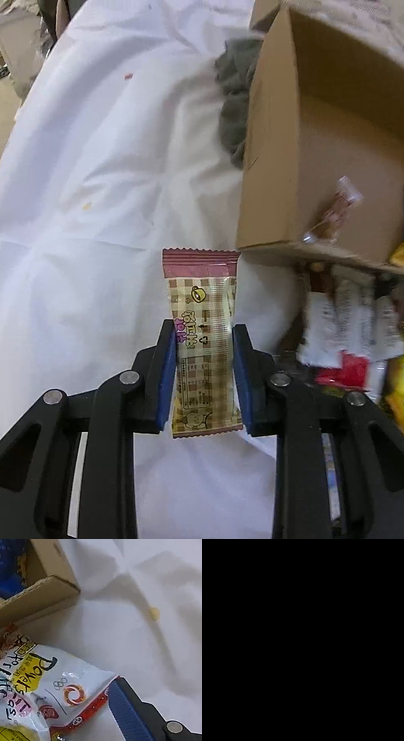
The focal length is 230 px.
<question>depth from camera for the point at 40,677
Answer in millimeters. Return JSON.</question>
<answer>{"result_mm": 148}</answer>
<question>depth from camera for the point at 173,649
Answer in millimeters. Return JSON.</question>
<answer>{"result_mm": 173}</answer>
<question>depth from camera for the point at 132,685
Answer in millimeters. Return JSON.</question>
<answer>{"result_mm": 177}</answer>
